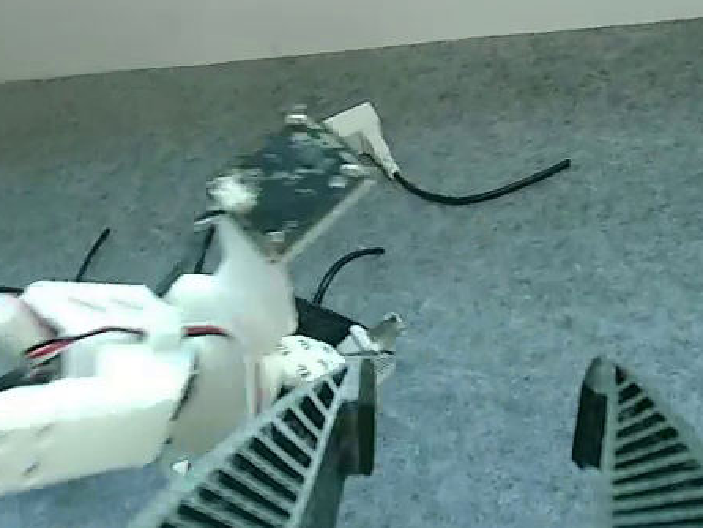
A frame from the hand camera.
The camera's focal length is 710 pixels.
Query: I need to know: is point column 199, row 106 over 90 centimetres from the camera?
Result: No.
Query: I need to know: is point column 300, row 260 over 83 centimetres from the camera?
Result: No.
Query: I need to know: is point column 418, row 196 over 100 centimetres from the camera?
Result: No.
